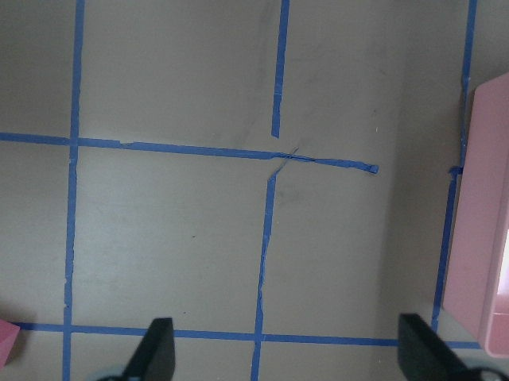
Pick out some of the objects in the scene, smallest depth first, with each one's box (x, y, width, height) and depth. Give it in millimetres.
1. pink box: [444, 73, 65, 284], 418 mm
2. pink box: [0, 320, 20, 49], 447 mm

